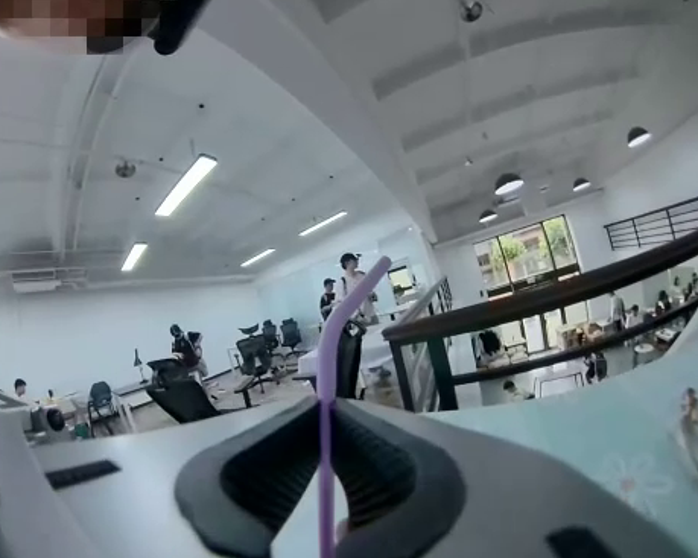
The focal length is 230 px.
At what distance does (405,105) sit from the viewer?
117.52 inches

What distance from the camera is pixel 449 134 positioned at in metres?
3.819

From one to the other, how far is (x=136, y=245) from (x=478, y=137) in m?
6.480

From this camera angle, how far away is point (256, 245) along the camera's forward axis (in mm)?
6173

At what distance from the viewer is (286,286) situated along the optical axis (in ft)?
19.534

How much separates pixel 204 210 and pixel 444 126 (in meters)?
4.764

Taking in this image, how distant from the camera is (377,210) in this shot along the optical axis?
5566 millimetres

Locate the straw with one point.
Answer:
[324,402]

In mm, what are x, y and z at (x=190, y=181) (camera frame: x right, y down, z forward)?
(-1652, -1055, 2020)

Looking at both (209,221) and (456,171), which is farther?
(456,171)

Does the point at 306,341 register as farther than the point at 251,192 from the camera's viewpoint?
Yes

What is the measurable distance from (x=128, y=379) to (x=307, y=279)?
474.6 cm

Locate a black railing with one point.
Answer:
(587,288)

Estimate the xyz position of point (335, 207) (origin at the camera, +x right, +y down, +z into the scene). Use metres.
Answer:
(-0.335, -1.818, 5.688)

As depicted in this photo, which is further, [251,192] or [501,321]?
[251,192]

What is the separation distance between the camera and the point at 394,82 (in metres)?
2.554

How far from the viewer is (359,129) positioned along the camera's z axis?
1.357 metres

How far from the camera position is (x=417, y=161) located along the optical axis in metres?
4.529

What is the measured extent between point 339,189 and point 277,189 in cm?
145.7
